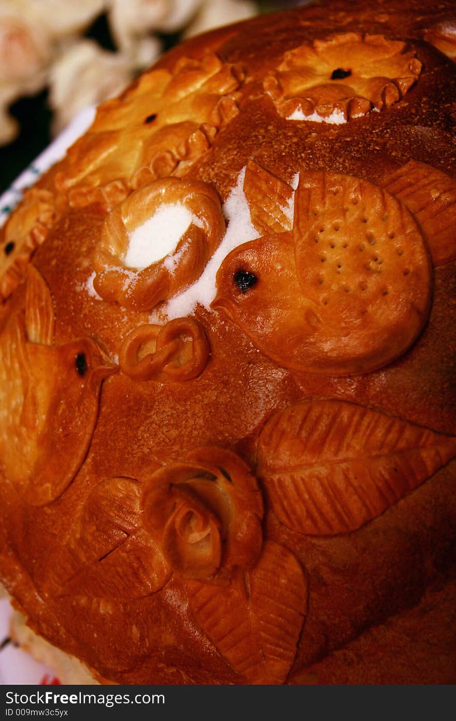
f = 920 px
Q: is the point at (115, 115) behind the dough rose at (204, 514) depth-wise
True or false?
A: True.
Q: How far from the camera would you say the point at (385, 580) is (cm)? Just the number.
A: 34
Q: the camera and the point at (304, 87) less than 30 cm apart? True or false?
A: False.
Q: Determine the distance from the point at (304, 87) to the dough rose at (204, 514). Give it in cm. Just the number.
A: 18
